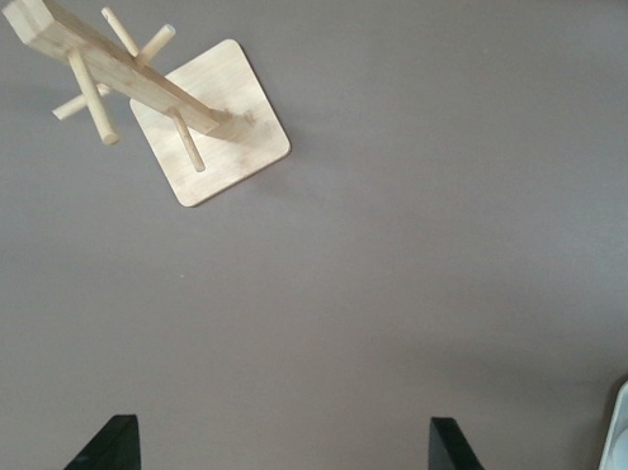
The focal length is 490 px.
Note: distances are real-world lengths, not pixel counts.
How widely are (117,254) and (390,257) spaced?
1.184 ft

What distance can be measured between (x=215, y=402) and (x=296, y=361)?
12.5 centimetres

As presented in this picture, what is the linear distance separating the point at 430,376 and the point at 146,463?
403 millimetres

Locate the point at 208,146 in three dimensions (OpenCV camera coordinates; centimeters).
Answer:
(-13.4, -11.2, 63.2)

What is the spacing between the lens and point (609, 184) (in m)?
0.58

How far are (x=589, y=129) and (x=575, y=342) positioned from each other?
0.26 m

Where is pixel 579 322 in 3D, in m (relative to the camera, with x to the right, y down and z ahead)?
(0.323, 0.107, 0.590)

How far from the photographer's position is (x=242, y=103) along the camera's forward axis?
0.63m

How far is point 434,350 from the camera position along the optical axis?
61.1 cm

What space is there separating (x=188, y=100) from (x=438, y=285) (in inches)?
14.29

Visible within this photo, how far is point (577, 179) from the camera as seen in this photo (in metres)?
0.59

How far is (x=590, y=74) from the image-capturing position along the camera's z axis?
0.58 metres

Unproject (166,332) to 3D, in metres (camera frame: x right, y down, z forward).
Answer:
(-0.196, 0.131, 0.650)

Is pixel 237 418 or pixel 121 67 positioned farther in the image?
pixel 237 418

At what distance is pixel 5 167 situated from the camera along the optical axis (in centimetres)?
67.2

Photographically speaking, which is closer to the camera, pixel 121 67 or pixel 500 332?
pixel 121 67

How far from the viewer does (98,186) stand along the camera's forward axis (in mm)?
658

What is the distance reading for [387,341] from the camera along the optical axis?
0.62 m

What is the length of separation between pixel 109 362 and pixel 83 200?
0.22 m

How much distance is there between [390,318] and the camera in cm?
61.7

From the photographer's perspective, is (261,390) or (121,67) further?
(261,390)
